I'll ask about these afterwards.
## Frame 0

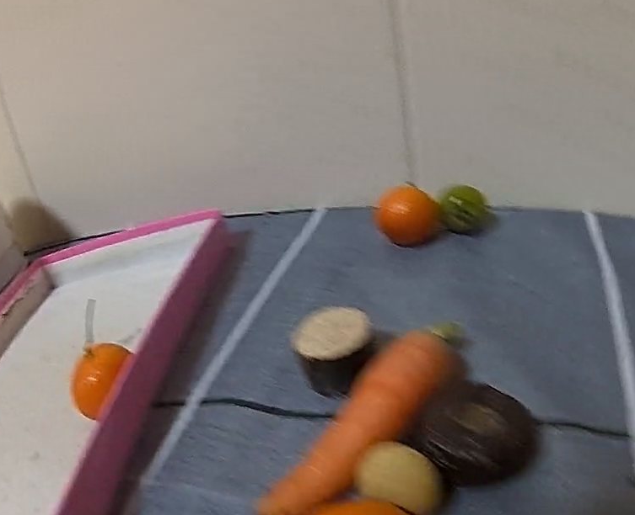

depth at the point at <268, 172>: 406 millimeters
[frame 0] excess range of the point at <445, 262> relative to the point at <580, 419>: 125 millimeters
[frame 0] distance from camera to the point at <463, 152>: 347 millimeters
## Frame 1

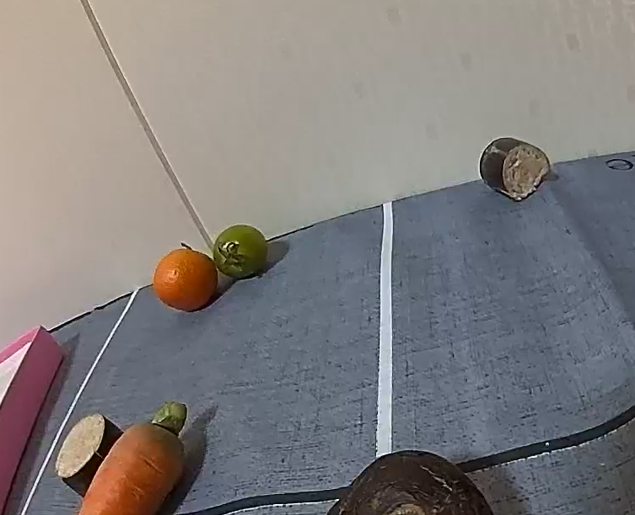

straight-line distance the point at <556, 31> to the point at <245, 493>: 279 millimeters
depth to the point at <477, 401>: 159 millimeters
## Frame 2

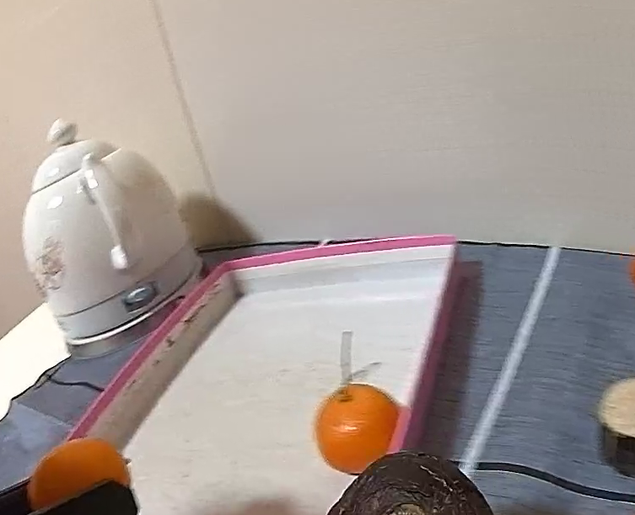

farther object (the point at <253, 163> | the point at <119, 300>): the point at <253, 163>
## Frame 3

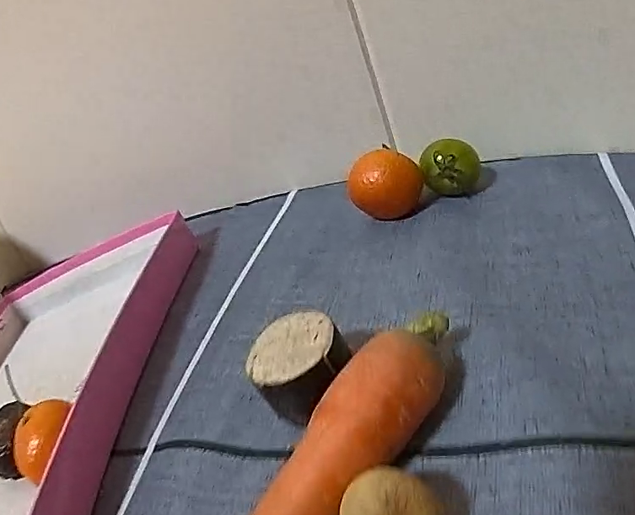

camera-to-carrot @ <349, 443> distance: 133 millimeters
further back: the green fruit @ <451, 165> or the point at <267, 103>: the point at <267, 103>
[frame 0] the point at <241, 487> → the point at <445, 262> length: 179 millimeters
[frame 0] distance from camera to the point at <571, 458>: 162 millimeters
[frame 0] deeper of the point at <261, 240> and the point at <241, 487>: the point at <261, 240>
